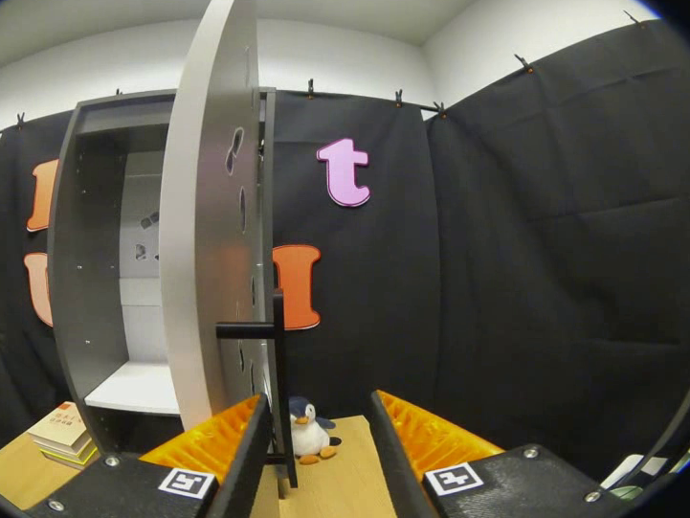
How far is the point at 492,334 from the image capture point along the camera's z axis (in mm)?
935

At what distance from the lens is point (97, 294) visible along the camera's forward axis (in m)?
0.49

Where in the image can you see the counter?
[332, 503]

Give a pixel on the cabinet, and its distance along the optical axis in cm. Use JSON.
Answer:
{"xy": [93, 263], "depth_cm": 47.7}

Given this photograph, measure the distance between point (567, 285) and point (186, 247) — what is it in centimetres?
88.3

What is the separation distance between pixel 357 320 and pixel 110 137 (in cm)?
96.1

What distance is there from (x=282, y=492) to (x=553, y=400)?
76.1cm

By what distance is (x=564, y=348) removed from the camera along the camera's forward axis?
67.4 centimetres

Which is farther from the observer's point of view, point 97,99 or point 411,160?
point 411,160

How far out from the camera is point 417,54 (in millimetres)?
1681

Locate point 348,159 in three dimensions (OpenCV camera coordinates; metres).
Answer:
(0.018, -0.414, 1.086)

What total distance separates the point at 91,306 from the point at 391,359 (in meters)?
0.98

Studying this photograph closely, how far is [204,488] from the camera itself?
57 mm

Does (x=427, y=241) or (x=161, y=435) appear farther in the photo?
(x=427, y=241)

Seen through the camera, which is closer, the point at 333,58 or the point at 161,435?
the point at 161,435

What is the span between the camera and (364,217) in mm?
1094

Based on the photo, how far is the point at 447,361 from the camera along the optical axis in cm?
111.4

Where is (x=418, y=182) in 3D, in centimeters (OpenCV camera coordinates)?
(28.2, -33.2, 113.6)

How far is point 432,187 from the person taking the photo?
1145 mm
